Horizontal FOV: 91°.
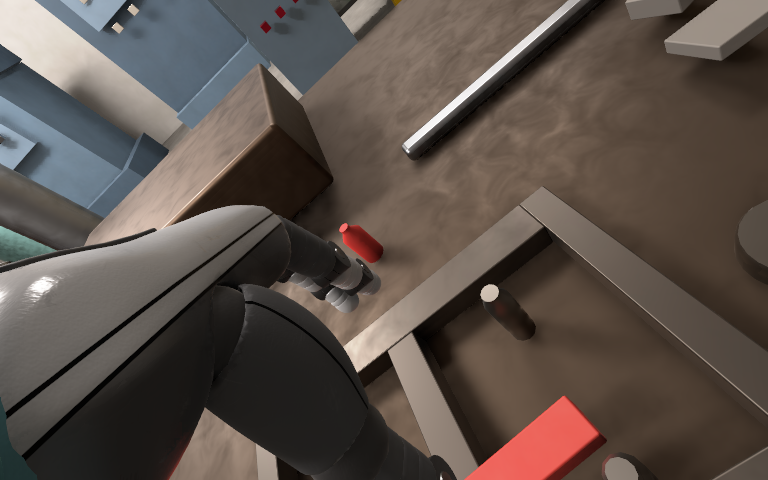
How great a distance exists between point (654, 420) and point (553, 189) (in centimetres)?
27.4

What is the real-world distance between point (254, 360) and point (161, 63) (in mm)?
6295

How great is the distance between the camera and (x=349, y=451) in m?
0.090

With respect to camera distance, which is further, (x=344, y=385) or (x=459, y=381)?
(x=459, y=381)

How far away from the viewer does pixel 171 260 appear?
7.5 cm

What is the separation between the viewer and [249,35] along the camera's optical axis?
2.467m

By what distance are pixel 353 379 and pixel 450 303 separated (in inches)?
14.42

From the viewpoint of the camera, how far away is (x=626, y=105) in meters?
0.484

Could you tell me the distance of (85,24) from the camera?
15.131 feet

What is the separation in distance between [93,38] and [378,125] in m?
5.763

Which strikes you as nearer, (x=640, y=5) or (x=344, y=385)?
(x=344, y=385)

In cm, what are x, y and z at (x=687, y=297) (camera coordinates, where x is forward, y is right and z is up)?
(31.0, 24.9, -4.7)

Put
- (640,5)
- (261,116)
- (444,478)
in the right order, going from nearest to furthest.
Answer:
1. (444,478)
2. (640,5)
3. (261,116)

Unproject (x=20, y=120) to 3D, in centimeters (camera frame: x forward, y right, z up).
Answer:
(471.7, -454.3, 149.3)

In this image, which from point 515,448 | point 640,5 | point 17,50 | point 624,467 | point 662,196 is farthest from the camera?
point 17,50

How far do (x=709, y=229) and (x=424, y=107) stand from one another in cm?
53.3

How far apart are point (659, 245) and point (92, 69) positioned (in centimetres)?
825.8

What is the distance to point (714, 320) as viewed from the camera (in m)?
0.292

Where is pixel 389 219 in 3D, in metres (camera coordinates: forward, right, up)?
(0.644, 0.009, 0.035)

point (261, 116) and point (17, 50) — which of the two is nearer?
point (261, 116)

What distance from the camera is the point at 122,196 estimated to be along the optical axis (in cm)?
550.0

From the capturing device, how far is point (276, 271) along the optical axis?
0.114m

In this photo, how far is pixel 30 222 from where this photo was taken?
4.595 feet
